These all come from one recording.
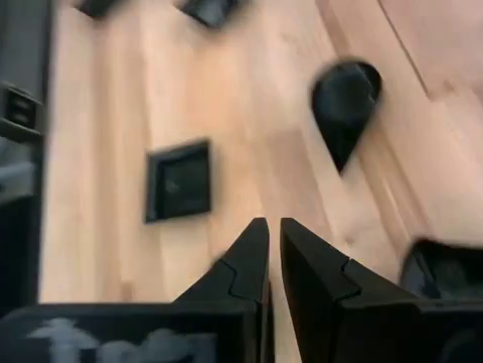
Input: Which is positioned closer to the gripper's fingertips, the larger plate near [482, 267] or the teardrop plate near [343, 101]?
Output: The larger plate
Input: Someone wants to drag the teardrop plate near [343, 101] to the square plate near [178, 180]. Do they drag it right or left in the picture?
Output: Left
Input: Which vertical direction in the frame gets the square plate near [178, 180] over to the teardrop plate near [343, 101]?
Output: Up
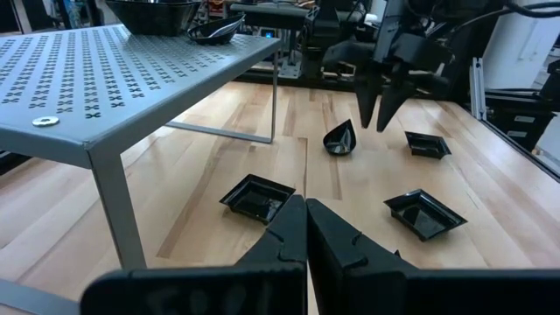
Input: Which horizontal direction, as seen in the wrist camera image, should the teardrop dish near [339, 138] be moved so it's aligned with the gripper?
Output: Left
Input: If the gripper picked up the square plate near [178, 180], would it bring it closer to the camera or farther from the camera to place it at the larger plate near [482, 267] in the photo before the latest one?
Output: Closer
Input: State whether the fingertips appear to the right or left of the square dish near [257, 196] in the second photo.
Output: Right
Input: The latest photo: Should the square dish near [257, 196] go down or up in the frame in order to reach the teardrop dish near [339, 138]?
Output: Up
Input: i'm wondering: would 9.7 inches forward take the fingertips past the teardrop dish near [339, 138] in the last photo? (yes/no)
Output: No
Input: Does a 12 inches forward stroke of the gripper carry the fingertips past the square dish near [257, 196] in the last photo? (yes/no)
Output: Yes
